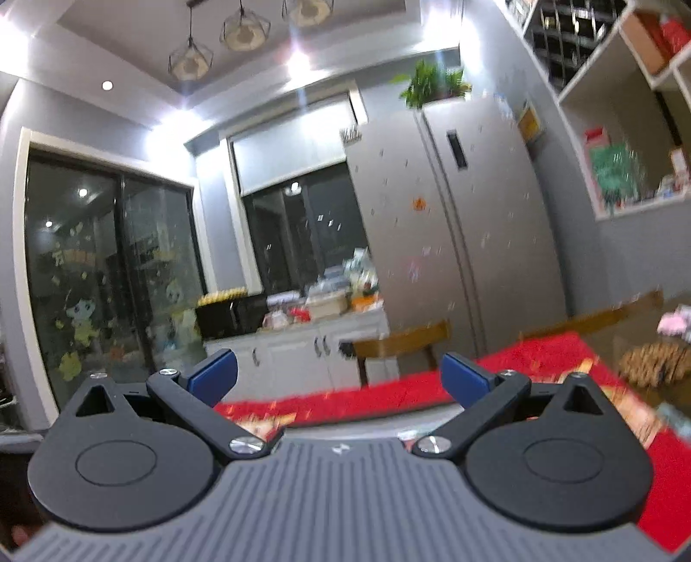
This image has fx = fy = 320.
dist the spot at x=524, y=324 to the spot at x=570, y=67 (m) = 1.19
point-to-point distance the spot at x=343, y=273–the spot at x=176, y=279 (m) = 1.29
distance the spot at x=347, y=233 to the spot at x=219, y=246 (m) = 1.10
